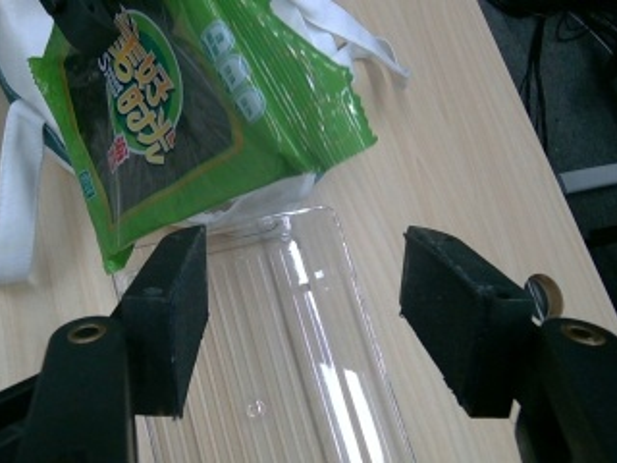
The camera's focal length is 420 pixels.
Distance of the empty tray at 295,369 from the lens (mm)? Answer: Roughly 340 mm from the viewpoint.
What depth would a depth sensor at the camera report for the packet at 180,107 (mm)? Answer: 141 mm from the camera.
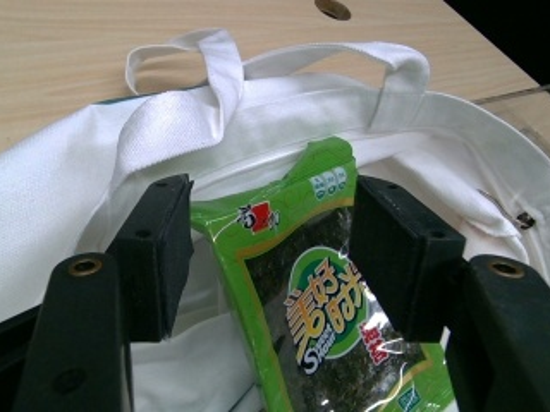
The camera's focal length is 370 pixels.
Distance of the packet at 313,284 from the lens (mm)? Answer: Roughly 174 mm from the viewpoint.
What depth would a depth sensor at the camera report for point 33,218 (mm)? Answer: 128 mm from the camera.
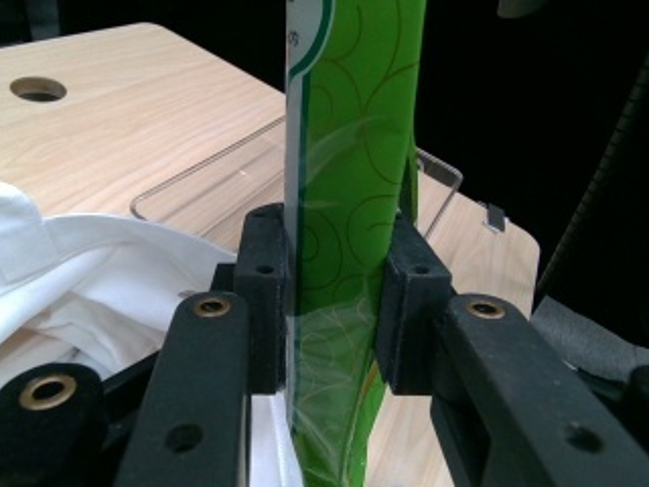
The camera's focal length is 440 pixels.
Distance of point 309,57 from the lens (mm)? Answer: Roughly 73 mm from the viewpoint.
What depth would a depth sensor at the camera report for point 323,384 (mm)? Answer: 98 mm from the camera.
